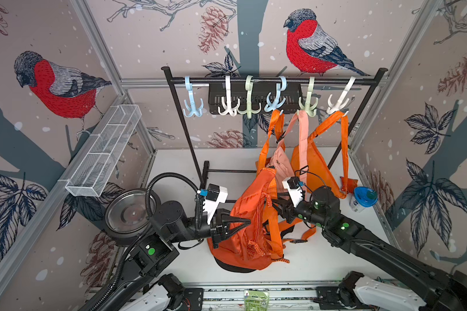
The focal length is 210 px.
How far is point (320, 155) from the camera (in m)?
0.912
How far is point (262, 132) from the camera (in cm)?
118.2
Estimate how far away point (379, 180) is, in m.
1.029
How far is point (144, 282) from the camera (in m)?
0.457
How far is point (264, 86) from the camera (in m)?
0.655
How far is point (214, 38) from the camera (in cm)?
84.4
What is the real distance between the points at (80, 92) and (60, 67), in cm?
10.1
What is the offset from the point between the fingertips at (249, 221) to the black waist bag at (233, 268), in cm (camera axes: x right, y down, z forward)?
-5.3, 24.3, 24.8
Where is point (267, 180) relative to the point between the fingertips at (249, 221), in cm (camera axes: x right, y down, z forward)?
4.6, -10.8, -1.1
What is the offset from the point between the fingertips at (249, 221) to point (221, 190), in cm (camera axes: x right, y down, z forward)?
-6.8, -8.7, -5.0
